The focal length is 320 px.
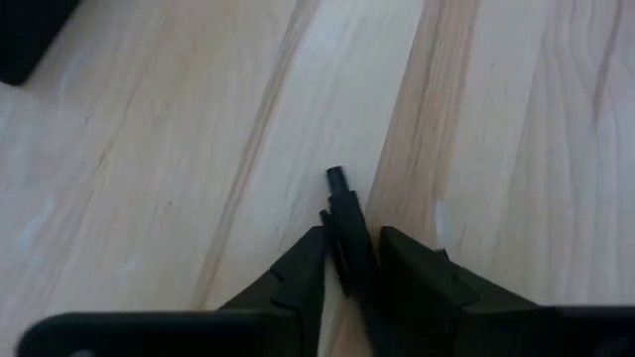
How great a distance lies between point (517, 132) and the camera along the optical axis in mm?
82

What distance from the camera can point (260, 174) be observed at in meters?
0.084

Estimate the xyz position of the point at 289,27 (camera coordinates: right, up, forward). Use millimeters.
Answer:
(-9, 43, 89)

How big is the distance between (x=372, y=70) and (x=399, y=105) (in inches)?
0.47

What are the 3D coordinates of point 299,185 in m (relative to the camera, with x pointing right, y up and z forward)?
(-0.005, -0.001, 0.083)

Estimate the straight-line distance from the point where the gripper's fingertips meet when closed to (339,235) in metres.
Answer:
0.027

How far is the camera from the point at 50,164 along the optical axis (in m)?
0.090

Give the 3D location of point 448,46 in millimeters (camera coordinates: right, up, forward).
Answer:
(35, 37, 86)

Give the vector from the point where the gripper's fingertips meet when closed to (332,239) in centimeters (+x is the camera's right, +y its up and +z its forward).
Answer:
(-0.7, 0.4, -2.5)

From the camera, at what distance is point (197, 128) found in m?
0.089

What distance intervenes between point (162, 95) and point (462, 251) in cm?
9.1

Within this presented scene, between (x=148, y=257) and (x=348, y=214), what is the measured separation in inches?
2.19

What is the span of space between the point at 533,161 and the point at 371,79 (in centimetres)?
4.6

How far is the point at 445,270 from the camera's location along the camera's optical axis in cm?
6.5

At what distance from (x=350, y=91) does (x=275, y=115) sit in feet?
0.069

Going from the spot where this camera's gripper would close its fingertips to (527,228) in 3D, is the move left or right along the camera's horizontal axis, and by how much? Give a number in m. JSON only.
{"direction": "right", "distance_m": 0.042}

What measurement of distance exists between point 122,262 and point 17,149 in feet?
0.148

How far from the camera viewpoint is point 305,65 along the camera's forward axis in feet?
0.286

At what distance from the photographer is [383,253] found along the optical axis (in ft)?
0.270

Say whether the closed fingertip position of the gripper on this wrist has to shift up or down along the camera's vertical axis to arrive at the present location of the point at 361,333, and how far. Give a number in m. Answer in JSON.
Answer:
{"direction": "down", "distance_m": 0.020}

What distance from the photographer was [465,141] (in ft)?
0.269

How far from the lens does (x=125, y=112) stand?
0.295ft
